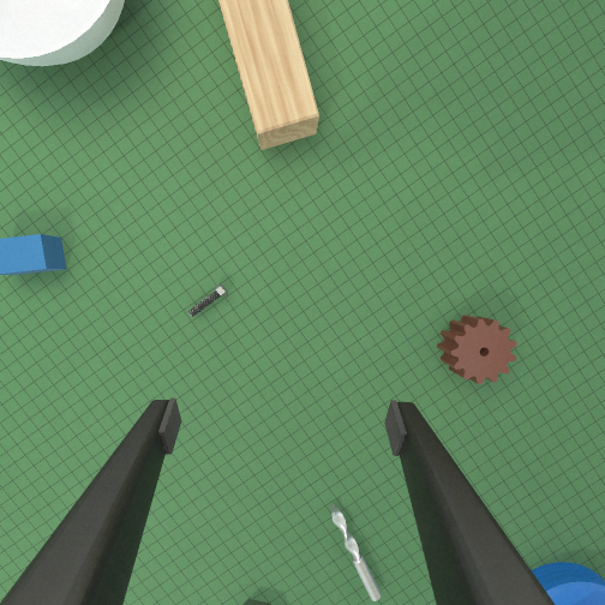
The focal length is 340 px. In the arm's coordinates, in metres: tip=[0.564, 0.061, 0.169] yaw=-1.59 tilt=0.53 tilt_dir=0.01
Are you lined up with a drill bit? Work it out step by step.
Drill bit: at (357, 555)
Where the gripper would land: (287, 345)
Error right in the image ≈ 0.055 m
Error up in the image ≈ -0.159 m
Image right, in the arm's axes = (cos(yaw), sin(yaw)) = (cos(-1.59), sin(-1.59)) = (-0.019, -1.000)
Image up, in the arm's axes = (-sin(yaw), cos(yaw)) = (1.000, -0.019)
Move = error right × image right + error up × image up = 0.055 × (-0.019, -1.000) + (-0.159) × (1.000, -0.019) = (-0.160, -0.052) m
Goal = tip + move = (0.564, 0.061) + (-0.160, -0.052) = (0.404, 0.009) m
Distance to move = √((-0.160)² + (-0.052)²) = 0.168 m
Lined up (within 0.02 m)? 0.168 ≥ 0.02, so no
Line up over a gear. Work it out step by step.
Gear: at (477, 348)
Where the gripper would land: (287, 345)
Error right in the image ≈ 0.129 m
Error up in the image ≈ 0.004 m
Image right, in the arm's axes = (cos(yaw), sin(yaw)) = (cos(-1.59), sin(-1.59)) = (-0.019, -1.000)
Image up, in the arm's axes = (-sin(yaw), cos(yaw)) = (1.000, -0.019)
Move = error right × image right + error up × image up = 0.129 × (-0.019, -1.000) + 0.004 × (1.000, -0.019) = (0.002, -0.129) m
Goal = tip + move = (0.564, 0.061) + (0.002, -0.129) = (0.566, -0.068) m
Distance to move = √(0.002² + (-0.129)²) = 0.129 m
Lined up before the move (within 0.02 m)? 0.129 ≥ 0.02, so no
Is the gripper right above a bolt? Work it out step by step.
Bolt: at (209, 299)
Where the gripper would land: (287, 345)
Error right in the image ≈ -0.056 m
Error up in the image ≈ 0.034 m
Image right, in the arm's axes = (cos(yaw), sin(yaw)) = (cos(-1.59), sin(-1.59)) = (-0.019, -1.000)
Image up, in the arm's axes = (-sin(yaw), cos(yaw)) = (1.000, -0.019)
Move = error right × image right + error up × image up = -0.056 × (-0.019, -1.000) + 0.034 × (1.000, -0.019) = (0.035, 0.055) m
Goal = tip + move = (0.564, 0.061) + (0.035, 0.055) = (0.599, 0.116) m
Distance to move = √(0.035² + 0.055²) = 0.065 m
Lined up (within 0.02 m)? 0.065 ≥ 0.02, so no
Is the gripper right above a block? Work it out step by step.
Block: at (268, 58)
Where the gripper would land: (287, 345)
Error right in the image ≈ -0.013 m
Error up in the image ≈ 0.185 m
Image right, in the arm's axes = (cos(yaw), sin(yaw)) = (cos(-1.59), sin(-1.59)) = (-0.019, -1.000)
Image up, in the arm's axes = (-sin(yaw), cos(yaw)) = (1.000, -0.019)
Move = error right × image right + error up × image up = -0.013 × (-0.019, -1.000) + 0.185 × (1.000, -0.019) = (0.185, 0.009) m
Goal = tip + move = (0.564, 0.061) + (0.185, 0.009) = (0.749, 0.070) m
Distance to move = √(0.185² + 0.009²) = 0.185 m
Lined up (within 0.02 m)? 0.185 ≥ 0.02, so no
